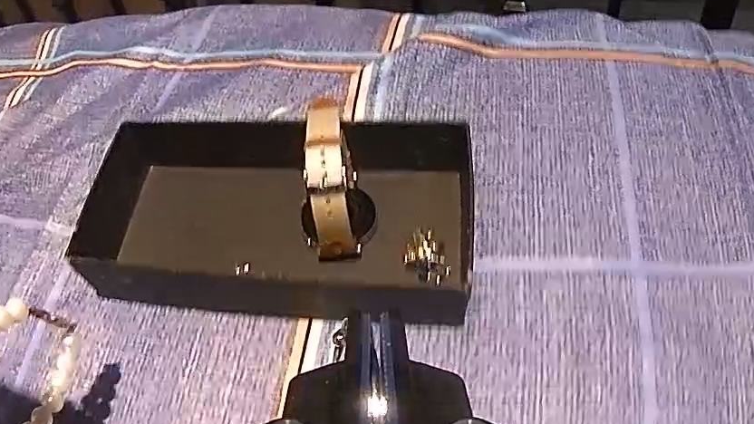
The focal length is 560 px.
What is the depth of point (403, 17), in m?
0.414
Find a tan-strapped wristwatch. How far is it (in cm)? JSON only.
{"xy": [327, 160], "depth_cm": 25.3}
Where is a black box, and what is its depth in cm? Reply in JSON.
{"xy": [187, 205], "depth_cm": 31.5}
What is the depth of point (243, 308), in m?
0.265
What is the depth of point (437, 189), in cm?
30.5
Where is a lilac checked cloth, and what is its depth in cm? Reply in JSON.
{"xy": [675, 291], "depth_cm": 24.6}
